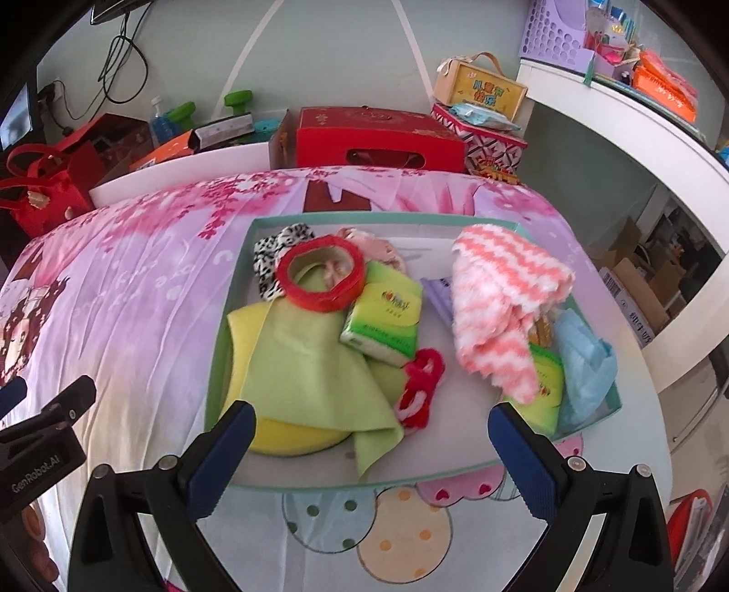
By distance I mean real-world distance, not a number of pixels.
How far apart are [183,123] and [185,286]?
57.4cm

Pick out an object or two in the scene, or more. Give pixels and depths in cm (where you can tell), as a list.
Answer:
- yellow sponge (292,437): 13.2 cm
- teal tray (455,448): 15.9 cm
- red ring (321,276)

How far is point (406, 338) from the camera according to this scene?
0.177m

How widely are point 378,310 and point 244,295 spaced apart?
0.113 metres

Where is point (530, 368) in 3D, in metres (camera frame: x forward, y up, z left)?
(0.147, -0.028, -0.096)

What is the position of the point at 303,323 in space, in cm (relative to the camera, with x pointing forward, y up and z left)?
(17.0, -0.1, 4.0)

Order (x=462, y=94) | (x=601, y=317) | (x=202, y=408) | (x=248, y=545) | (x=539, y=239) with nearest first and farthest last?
(x=248, y=545)
(x=202, y=408)
(x=601, y=317)
(x=539, y=239)
(x=462, y=94)

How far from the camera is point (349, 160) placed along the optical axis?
44.5cm

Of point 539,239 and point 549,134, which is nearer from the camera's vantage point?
point 539,239

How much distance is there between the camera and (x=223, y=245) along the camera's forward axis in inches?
10.09

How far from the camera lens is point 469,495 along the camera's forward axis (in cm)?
14.2

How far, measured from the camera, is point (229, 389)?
0.142 m

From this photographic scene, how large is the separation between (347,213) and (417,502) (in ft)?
0.805

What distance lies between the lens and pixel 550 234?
33.3 cm

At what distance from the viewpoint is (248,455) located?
0.146 meters

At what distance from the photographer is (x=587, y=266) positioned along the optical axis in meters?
0.304

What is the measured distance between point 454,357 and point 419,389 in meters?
0.053

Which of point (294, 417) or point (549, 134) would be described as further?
point (549, 134)
